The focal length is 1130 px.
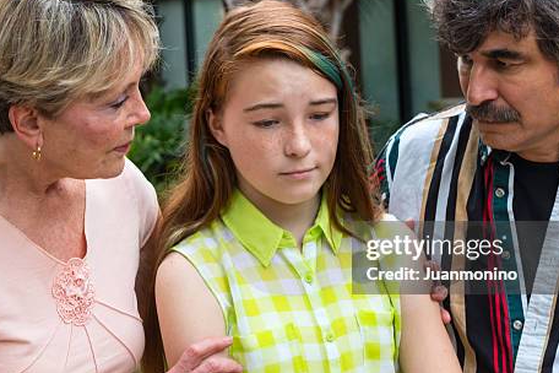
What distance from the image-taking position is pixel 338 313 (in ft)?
8.50

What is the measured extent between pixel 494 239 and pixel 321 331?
606 mm

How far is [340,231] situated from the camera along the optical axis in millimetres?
2712

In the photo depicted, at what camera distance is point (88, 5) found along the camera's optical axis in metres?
2.54

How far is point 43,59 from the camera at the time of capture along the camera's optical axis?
2460 mm

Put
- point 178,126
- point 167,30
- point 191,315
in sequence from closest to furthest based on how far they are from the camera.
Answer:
point 191,315
point 178,126
point 167,30

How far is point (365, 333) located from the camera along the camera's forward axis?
260 cm

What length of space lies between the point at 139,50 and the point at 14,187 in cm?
45

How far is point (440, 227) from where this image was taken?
2945 mm

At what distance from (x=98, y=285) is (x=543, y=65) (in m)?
1.22

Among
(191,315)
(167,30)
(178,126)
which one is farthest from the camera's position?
(167,30)

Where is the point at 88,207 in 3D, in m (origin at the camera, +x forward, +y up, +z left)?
(2.88, -0.05, 0.49)

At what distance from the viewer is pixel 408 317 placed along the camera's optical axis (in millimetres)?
2658

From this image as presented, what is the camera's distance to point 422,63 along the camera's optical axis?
8665 millimetres

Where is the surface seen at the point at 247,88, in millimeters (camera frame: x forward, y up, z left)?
(2525, 218, 73)

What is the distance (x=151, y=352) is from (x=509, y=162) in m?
1.06

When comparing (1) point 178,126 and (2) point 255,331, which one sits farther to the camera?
(1) point 178,126

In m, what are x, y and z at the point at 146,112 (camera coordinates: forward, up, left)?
(2.62, 0.17, 0.31)

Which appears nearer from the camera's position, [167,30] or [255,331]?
[255,331]

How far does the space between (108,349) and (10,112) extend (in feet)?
2.06

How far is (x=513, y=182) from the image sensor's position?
2906 millimetres

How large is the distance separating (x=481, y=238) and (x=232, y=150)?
0.74 m
